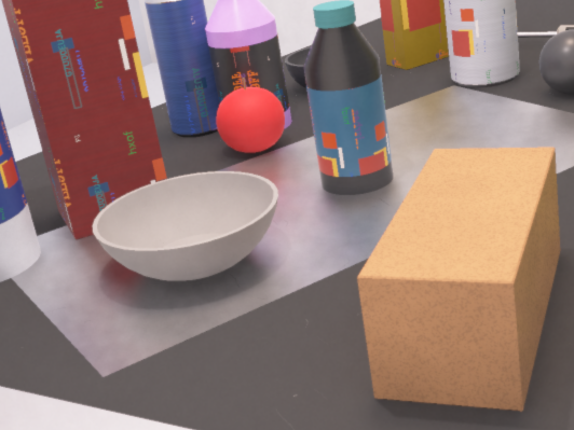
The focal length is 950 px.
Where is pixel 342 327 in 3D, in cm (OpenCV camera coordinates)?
(3.1, 6.3, 53.8)

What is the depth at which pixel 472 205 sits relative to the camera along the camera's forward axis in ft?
1.621

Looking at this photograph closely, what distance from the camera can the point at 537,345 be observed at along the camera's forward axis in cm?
48.8

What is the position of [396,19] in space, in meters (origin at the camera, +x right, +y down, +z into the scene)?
(0.113, -0.202, 0.974)

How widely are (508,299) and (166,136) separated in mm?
546

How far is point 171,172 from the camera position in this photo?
2.670 ft

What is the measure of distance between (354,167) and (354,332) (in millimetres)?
196

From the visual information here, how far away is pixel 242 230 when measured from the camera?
1.919 ft

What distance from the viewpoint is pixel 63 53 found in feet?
2.175

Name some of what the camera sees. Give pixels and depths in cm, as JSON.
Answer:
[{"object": "bottle", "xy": [346, 103], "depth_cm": 67.8}, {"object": "can", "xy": [480, 16], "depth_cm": 86.4}]

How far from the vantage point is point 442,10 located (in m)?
0.988

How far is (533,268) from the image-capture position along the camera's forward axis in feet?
1.548

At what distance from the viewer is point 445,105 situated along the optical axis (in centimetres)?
86.5

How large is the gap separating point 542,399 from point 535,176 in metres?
0.128
